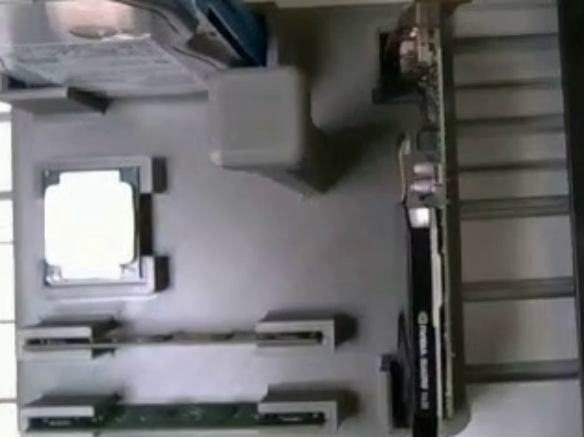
Q1. Depth to the ram at pixel 185,413, please. No need to be exact.
A1. roughly 0.35 meters

Q2. At which pixel can you see any holder, and how far away, in m?
A2. 242,246, 0.36 meters

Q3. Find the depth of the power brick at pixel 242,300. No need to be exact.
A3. I don't see a power brick.

Q4. does the camera sit more than 0.2 meters from the surface at 527,26
A4. yes

Q5. Locate a card and estimate the distance from the camera (m).
A5. 423,264, 0.27 meters

